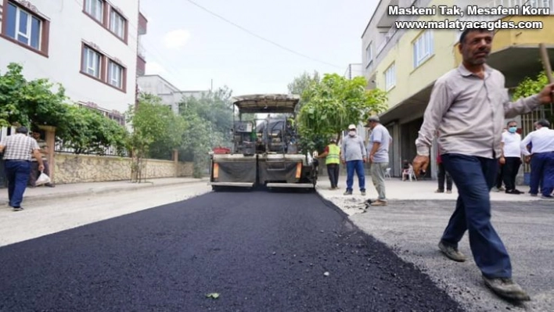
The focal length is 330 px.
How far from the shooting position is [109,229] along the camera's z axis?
12.9ft

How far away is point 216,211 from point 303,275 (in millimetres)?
3279

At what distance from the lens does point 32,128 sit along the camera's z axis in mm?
9453

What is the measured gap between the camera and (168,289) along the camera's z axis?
2.05m

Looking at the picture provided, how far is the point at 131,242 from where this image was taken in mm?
3270

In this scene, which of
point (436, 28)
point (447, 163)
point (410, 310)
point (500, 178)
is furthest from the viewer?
point (436, 28)

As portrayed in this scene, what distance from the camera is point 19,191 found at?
5867 millimetres

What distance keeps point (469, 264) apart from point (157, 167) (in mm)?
17403

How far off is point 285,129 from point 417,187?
437 centimetres

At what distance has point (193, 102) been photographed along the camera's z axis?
101 ft

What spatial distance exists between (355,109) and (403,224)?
6708mm

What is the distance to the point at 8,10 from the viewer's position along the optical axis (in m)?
11.2

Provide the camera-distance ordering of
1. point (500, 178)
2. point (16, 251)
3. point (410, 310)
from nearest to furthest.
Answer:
point (410, 310)
point (16, 251)
point (500, 178)

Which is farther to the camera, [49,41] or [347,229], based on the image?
[49,41]

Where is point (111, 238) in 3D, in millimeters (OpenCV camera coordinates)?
(-1733, 868, 3416)

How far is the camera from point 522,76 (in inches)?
415

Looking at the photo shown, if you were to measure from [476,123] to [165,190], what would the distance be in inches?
399

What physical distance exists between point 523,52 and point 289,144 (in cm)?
691

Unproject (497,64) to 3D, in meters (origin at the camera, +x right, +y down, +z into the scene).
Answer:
(6.60, -2.74, 9.77)

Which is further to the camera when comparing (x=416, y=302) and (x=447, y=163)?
(x=447, y=163)

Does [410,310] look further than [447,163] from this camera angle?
No

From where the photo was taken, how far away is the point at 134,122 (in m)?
14.2

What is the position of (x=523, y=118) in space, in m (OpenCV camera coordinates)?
(7.97, -1.22, 10.57)
